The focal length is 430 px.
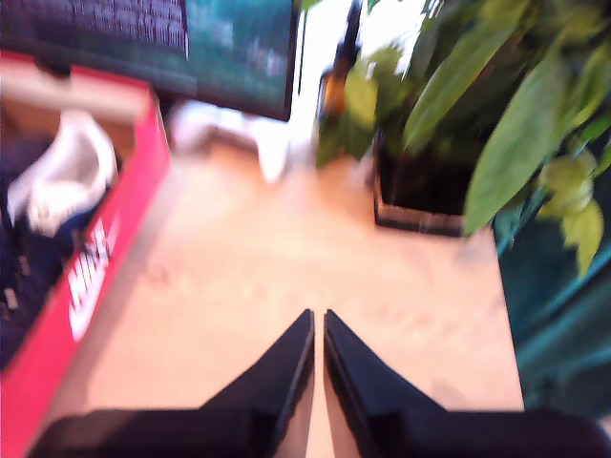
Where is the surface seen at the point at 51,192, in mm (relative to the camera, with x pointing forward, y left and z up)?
(406, 242, 34)

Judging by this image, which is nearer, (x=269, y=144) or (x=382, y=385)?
(x=382, y=385)

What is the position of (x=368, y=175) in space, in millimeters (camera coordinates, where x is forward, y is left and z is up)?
(582, -76, 73)

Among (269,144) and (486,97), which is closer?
(486,97)

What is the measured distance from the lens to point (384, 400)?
8.1 cm

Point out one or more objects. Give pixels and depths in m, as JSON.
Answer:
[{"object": "blue shoes", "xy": [38, 253], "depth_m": 0.373}, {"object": "box wall", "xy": [100, 277], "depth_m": 0.416}]

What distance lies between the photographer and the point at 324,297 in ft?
1.54

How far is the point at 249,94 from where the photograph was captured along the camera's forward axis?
1.431ft

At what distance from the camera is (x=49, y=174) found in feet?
1.41

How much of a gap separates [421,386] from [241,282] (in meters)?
0.21

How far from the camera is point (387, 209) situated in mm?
499

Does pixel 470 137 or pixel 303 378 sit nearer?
pixel 303 378

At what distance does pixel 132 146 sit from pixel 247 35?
0.20 m

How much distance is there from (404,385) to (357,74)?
0.37m

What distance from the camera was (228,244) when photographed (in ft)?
1.63

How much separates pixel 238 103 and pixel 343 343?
385 millimetres

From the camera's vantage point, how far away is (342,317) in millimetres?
458

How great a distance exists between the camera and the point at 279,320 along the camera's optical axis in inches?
17.69
